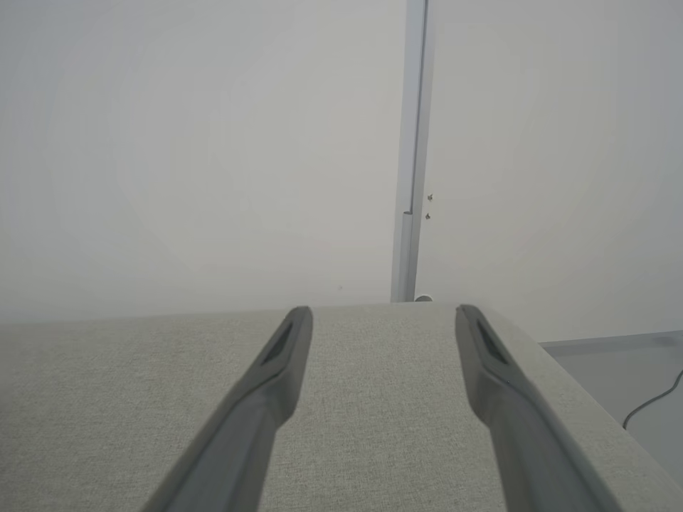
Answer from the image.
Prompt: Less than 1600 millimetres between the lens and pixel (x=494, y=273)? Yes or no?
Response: yes

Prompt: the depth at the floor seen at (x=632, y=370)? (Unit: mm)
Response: about 843 millimetres

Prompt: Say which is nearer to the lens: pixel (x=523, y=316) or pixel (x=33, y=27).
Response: pixel (x=33, y=27)

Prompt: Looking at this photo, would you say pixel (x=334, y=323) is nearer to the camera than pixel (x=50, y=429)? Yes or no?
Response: no

